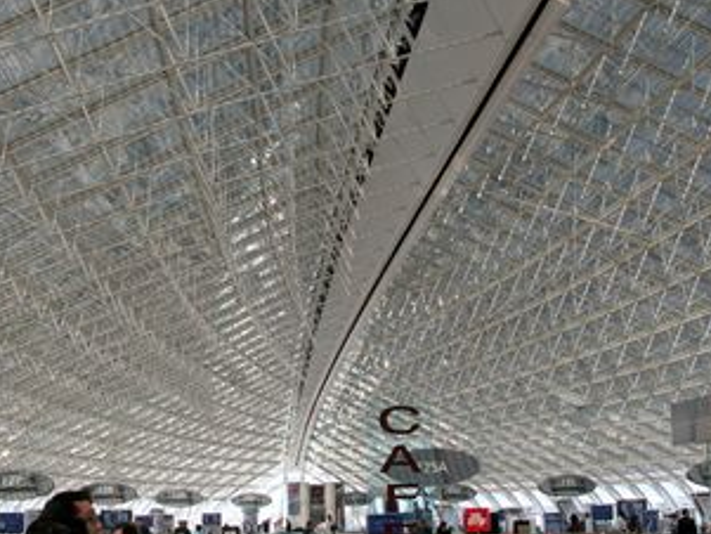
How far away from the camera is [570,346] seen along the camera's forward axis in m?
57.2

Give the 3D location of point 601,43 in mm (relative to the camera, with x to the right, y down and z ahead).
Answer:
(5517, -5006, 28383)

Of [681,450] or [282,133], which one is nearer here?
[282,133]

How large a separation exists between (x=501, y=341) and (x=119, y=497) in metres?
22.0

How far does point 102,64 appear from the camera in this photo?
24.6 metres

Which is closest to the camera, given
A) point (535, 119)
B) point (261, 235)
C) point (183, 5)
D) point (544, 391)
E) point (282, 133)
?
point (183, 5)

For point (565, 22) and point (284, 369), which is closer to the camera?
point (565, 22)

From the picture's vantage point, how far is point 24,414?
60.8 meters

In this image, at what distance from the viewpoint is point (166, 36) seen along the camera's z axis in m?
23.7

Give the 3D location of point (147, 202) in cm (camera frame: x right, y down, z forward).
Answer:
(-506, -158, 3052)

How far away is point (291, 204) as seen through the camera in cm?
3074

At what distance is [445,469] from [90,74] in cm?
1264

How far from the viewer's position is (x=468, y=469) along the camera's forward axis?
31744 mm

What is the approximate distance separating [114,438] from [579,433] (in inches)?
1102

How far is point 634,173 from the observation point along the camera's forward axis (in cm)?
3786

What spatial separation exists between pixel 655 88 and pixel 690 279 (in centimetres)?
1467

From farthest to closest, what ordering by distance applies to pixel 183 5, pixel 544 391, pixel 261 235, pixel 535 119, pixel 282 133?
pixel 544 391 → pixel 261 235 → pixel 535 119 → pixel 282 133 → pixel 183 5

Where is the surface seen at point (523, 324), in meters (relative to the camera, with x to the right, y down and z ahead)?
(7.61, 2.63, 56.85)

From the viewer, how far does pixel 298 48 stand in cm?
2637

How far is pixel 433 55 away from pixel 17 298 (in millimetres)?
23412

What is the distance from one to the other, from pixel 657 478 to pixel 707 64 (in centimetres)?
5438

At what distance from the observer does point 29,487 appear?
124 ft
